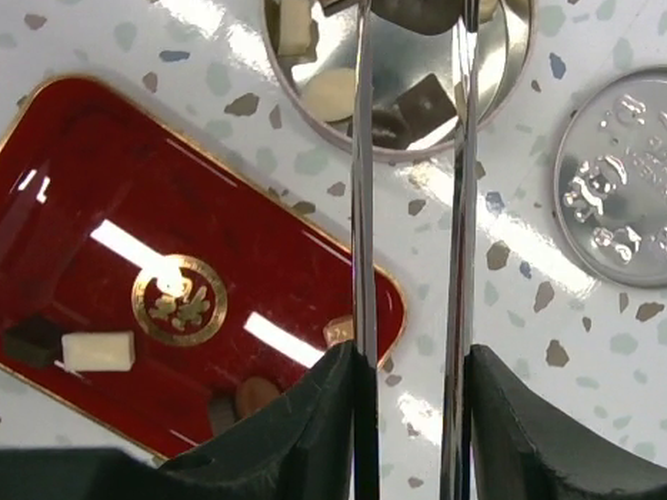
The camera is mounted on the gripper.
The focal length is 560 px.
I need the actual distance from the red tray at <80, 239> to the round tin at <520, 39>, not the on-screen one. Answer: 27.7 cm.
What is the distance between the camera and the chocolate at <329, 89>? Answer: 30.2 cm.
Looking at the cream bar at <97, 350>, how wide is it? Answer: 2.2 cm.
